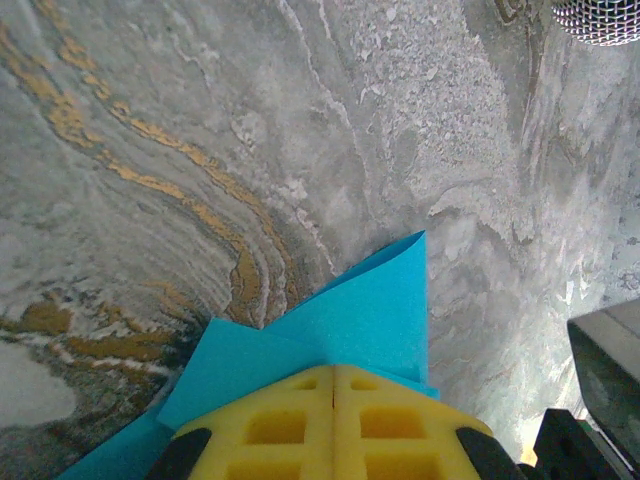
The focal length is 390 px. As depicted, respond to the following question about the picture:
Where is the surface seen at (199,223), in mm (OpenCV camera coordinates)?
(-20, -3, 64)

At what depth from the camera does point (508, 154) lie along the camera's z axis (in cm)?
16.1

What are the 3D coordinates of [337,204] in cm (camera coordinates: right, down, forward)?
(0.3, -0.8, 8.8)

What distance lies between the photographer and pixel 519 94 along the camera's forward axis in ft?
0.52

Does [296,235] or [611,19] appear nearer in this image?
[296,235]

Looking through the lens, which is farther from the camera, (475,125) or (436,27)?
(475,125)

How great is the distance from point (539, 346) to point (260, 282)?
10.30 inches

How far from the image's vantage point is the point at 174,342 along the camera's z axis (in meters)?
0.07

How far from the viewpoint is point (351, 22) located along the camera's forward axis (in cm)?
8.1

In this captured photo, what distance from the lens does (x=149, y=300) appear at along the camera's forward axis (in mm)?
60

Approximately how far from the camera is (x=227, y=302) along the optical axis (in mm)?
71

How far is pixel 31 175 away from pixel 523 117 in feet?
0.57

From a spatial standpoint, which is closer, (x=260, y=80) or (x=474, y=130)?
(x=260, y=80)

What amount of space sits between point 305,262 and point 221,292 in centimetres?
2.1

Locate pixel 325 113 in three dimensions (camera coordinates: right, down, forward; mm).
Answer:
(0, -26, 80)

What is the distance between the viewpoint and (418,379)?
0.12 meters

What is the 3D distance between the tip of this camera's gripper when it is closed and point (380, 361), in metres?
0.02

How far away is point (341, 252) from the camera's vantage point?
9.3cm

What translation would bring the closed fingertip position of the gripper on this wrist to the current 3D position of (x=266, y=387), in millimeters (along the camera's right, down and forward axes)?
(-13, -6, -15)

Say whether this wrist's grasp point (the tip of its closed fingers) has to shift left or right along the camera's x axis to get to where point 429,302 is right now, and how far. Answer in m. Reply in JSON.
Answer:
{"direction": "right", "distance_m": 0.034}

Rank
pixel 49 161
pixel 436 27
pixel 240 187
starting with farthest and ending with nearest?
pixel 436 27
pixel 240 187
pixel 49 161

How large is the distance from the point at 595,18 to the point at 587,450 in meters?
0.16

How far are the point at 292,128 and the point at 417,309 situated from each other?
0.07m

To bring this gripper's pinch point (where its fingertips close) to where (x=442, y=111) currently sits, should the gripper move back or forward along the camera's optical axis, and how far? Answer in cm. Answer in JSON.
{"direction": "forward", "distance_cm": 2.2}

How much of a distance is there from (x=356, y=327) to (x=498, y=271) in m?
0.11

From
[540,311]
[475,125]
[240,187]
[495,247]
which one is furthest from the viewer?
[540,311]

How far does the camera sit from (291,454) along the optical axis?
58 millimetres
